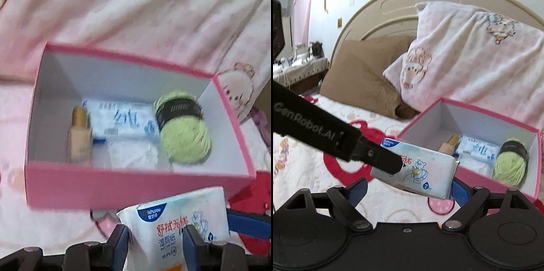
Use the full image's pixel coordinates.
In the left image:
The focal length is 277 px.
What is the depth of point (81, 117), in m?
0.386
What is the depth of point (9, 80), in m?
0.402
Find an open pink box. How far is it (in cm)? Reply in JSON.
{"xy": [62, 190], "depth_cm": 28.5}
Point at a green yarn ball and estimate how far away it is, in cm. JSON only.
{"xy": [186, 132], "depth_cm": 39.9}
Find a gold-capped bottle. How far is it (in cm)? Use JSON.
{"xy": [80, 136], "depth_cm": 36.1}
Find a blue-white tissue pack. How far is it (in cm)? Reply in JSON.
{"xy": [121, 119], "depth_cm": 42.5}
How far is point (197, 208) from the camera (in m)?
0.173
